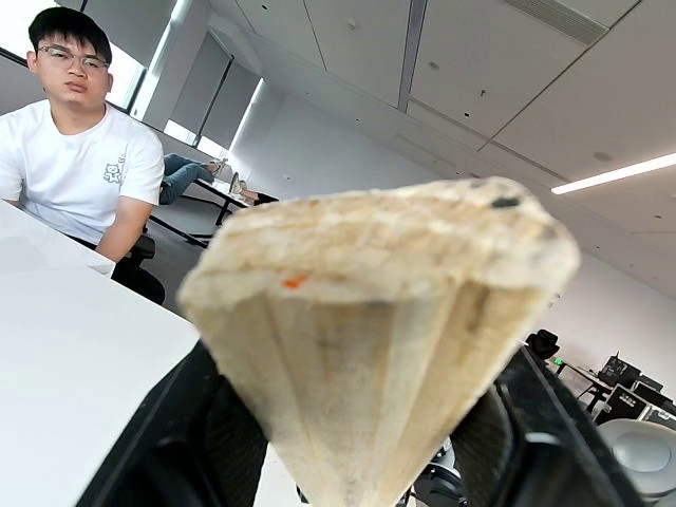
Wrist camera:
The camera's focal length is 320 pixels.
Input: Determine whether the spot at (105, 289) is positioned farther from the camera than the spot at (102, 169).
Options: Yes | No
Output: No
Input: Distance from the spot at (254, 412) to the spot at (105, 289)?
Options: 1287 millimeters | 740 millimeters
Output: 740 millimeters
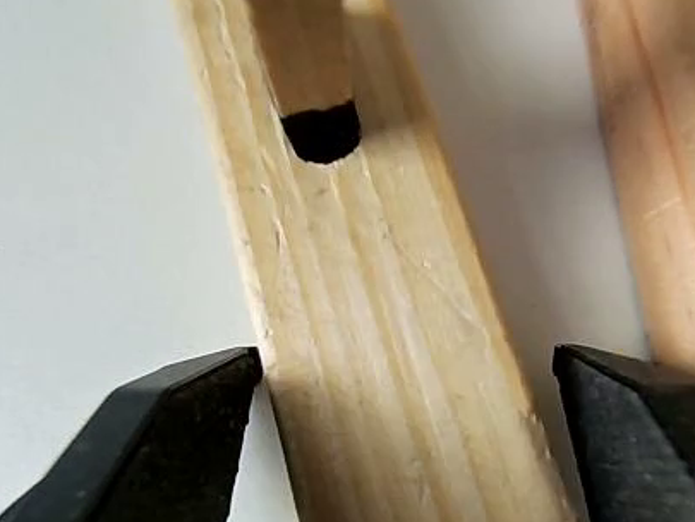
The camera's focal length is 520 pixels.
Input: Determine whether the spot at (630, 11) is positioned farther from the camera than the spot at (380, 359).
Options: No | Yes
Output: Yes
Input: Distance from the spot at (273, 23) to the spot at (541, 478)?
Options: 117 millimeters | 75 millimeters
Output: 75 millimeters
